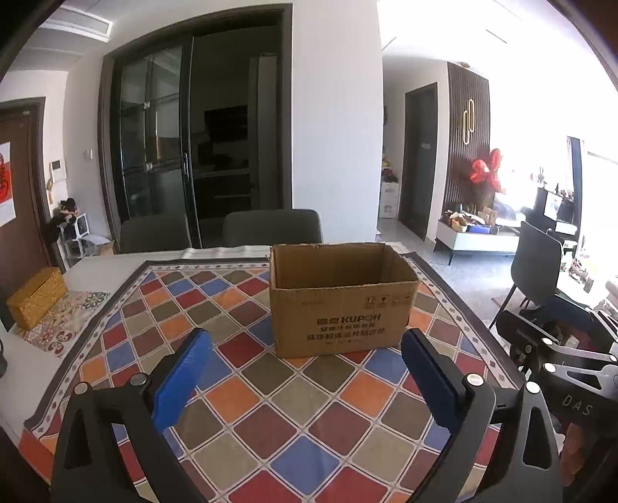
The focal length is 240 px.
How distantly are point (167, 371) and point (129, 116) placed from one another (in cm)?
208.0

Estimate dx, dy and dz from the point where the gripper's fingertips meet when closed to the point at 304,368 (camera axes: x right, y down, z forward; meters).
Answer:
(-0.002, 0.141, 0.241)

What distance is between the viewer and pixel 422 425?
255mm

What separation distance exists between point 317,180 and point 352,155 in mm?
279

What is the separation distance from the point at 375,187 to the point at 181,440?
160.9 centimetres

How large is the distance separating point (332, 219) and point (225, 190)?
847 mm

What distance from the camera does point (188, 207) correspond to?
5.113 ft

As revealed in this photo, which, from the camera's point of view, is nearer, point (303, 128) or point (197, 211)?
point (303, 128)

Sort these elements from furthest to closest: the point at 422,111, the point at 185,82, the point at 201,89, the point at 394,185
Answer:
the point at 394,185 > the point at 422,111 > the point at 201,89 > the point at 185,82

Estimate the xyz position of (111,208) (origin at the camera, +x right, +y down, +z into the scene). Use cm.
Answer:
(-158.6, -44.7, 142.3)

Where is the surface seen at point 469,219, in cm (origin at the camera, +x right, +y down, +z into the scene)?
(174.6, -46.3, 206.6)

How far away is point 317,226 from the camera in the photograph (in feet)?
2.83

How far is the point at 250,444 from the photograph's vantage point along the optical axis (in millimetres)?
243

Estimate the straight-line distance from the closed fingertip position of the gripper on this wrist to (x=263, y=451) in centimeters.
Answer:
24.3

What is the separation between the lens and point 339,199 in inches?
59.76

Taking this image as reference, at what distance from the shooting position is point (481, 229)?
202.5 centimetres

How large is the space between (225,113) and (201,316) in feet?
5.10

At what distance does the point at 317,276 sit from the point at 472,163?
270.9cm

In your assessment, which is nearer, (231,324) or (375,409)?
(375,409)

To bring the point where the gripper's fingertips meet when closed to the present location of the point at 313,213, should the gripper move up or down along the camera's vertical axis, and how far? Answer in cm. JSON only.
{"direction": "up", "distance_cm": 21.9}

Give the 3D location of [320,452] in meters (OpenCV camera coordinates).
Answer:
(0.018, 0.246, 0.236)

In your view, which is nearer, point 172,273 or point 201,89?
point 172,273

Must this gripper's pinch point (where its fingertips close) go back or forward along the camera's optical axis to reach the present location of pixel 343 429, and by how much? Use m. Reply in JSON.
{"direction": "forward", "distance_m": 0.137}

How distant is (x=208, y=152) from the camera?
5.013ft

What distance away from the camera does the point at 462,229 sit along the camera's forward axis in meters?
2.02

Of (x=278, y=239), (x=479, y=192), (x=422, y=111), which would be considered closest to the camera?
(x=278, y=239)

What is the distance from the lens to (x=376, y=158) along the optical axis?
4.613 ft
